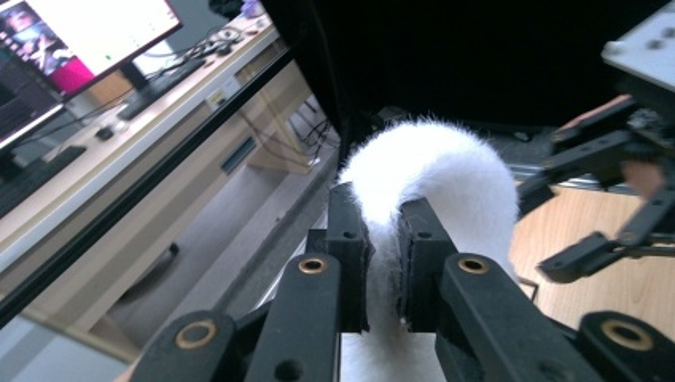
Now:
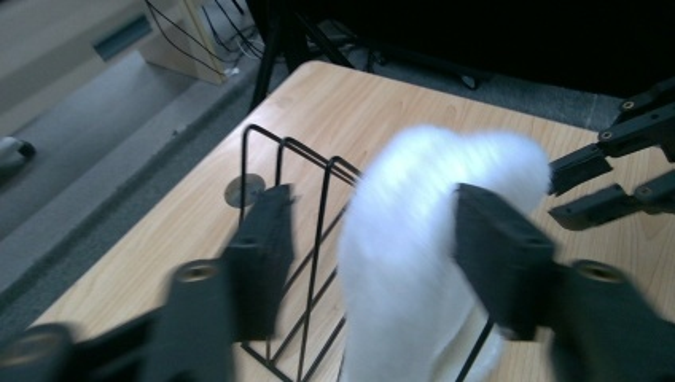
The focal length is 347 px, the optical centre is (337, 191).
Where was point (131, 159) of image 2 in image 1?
[248, 245]
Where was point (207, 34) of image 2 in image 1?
[293, 137]
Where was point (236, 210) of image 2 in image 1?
hidden
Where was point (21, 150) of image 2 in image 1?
[170, 249]
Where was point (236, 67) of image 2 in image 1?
[317, 158]
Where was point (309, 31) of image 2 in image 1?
[373, 121]
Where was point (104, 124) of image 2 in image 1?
[223, 220]
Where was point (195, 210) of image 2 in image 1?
hidden
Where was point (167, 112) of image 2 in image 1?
[269, 203]
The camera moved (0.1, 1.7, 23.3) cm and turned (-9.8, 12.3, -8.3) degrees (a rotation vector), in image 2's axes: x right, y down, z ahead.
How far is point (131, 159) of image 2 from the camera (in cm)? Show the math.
Match in image 1: (248, 245)
Lens distortion: small
Corrected for the turn = (248, 245) rotated by (9.8, -12.3, 8.3) degrees = (161, 167)
Parallax in x = 161 - 131 = 30 px
Pixels from centre = 161 - 337 = -176 px
Depth = (focal length × move right - pixels from centre × move ahead) / parallax = (347 × 0.1 - (-176) × 23.3) / 30 = (34.7 - (-4100.8)) / 30 = 4135.5 / 30 = 137.8 cm
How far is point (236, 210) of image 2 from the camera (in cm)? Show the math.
Match in image 1: hidden, so can't triangulate
Depth by eye ≈ 38.7 cm
